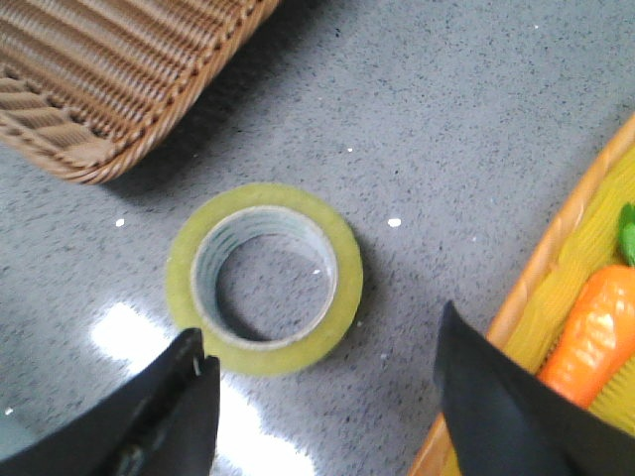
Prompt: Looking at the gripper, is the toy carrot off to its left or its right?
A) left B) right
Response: B

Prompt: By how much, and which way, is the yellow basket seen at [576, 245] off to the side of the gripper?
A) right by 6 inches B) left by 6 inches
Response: A

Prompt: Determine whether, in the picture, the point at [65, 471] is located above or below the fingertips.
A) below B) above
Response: A

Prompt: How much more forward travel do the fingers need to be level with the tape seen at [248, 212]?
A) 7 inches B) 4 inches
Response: A

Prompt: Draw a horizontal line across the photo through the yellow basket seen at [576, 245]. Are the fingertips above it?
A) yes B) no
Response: B

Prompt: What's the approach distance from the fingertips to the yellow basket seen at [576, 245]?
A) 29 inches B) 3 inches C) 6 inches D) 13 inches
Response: C

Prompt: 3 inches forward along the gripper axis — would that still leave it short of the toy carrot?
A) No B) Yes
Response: B

